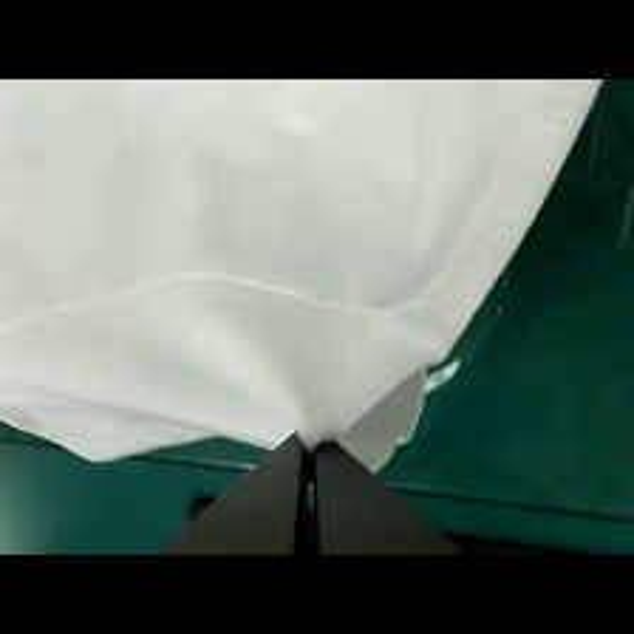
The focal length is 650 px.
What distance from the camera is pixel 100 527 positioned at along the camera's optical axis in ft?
1.32

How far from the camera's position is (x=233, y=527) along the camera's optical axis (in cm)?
11.2

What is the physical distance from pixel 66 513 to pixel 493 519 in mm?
254

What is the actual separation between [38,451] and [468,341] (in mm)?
260

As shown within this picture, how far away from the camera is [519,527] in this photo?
31.0cm

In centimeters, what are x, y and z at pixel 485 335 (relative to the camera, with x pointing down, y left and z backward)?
(-0.7, -9.0, -27.6)

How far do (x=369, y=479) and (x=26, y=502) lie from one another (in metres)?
0.34

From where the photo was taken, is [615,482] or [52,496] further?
[52,496]

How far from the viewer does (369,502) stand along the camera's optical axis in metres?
0.12

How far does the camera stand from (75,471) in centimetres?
38.8

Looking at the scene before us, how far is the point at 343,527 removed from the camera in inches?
4.40

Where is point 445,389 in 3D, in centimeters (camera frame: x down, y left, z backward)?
(1.7, -7.7, -29.2)

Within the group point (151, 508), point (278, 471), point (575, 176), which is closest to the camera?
point (278, 471)

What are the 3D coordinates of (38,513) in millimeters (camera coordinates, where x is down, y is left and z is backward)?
(103, 151, -415)

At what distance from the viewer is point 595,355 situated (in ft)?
0.87

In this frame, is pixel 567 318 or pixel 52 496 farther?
pixel 52 496

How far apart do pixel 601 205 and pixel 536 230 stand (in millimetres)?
24

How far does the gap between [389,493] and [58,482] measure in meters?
0.32

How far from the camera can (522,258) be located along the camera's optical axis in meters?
0.26

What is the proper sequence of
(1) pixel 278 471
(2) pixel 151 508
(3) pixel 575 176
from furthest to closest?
(2) pixel 151 508 → (3) pixel 575 176 → (1) pixel 278 471

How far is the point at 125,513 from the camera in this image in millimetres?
389

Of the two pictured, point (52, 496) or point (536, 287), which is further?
point (52, 496)
